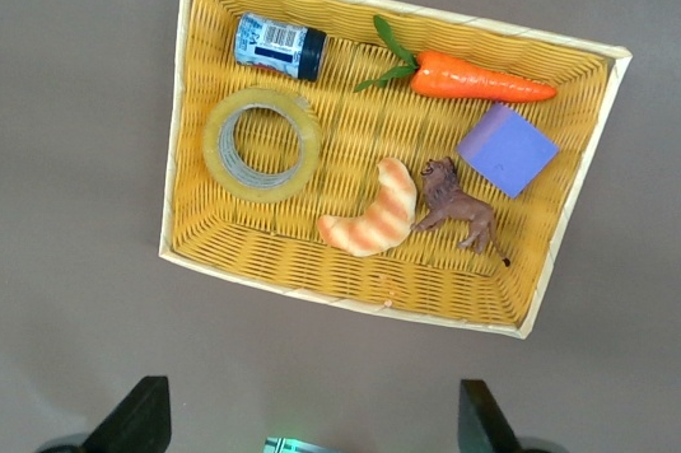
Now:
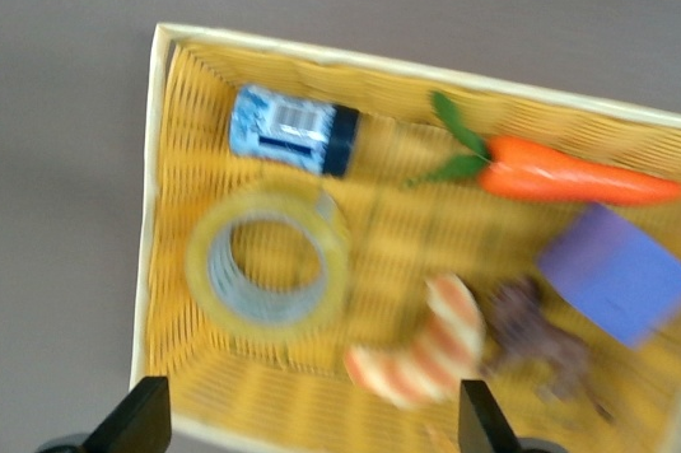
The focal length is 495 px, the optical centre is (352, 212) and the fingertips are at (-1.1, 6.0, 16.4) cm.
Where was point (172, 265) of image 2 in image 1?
[192, 147]
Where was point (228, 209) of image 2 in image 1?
[233, 103]
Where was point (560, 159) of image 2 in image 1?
[467, 68]
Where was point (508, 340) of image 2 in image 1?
[433, 202]
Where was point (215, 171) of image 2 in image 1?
[223, 79]
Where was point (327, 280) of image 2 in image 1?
[305, 157]
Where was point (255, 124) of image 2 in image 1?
[252, 38]
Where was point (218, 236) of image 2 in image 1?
[226, 122]
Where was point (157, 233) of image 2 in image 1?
[182, 120]
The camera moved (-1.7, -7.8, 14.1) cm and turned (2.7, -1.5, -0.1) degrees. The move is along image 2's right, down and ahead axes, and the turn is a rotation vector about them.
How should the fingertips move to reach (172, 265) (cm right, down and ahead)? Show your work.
Same point in image 1: (192, 147)
Lens distortion: small
With the camera's turn undone = (192, 147) rotated by (-2.7, 1.5, 0.1) degrees = (207, 171)
Shift in y = 171 - 265 = -94 px
Pixels from centre = 171 - 212 = -41 px
Depth = (focal length * move down - pixels from centre * move ahead) / shift = (495 * (-7.8) - (-41) * 14.1) / (-94) = (-3861 - (-578.1)) / (-94) = -3282.9 / (-94) = 34.9 cm
Right of the camera = (x - centre x) * depth / focal length = (172 - 352) * 34.9 / 495 = -12.7 cm
Down from the camera = (y - centre y) * depth / focal length = (265 - 212) * 34.9 / 495 = 3.7 cm
From the fingertips = (right, down, depth) - fingertips = (-12.7, 3.7, 34.9) - (-1.1, 6.0, 16.4) = (-11.6, -2.3, 18.5) cm
If I closed now, would that point be between the fingertips? no
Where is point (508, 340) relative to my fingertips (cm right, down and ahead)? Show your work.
Same point in image 1: (433, 202)
Lens distortion: small
With the camera's turn undone = (433, 202) rotated by (-2.7, 1.5, 0.1) degrees = (446, 225)
Shift in y = 225 - 340 = -115 px
Pixels from centre = 225 - 212 = 13 px
Depth = (focal length * move down - pixels from centre * move ahead) / shift = (495 * (-7.8) - 13 * 14.1) / (-115) = (-3861 - 183.3) / (-115) = -4044.3 / (-115) = 35.2 cm
Right of the camera: about 11.2 cm
Down from the camera: about 9.2 cm
From the fingertips = (right, down, depth) - fingertips = (11.2, 9.2, 35.2) - (-1.1, 6.0, 16.4) = (12.3, 3.2, 18.8) cm
If I closed now, would that point be between the fingertips? no
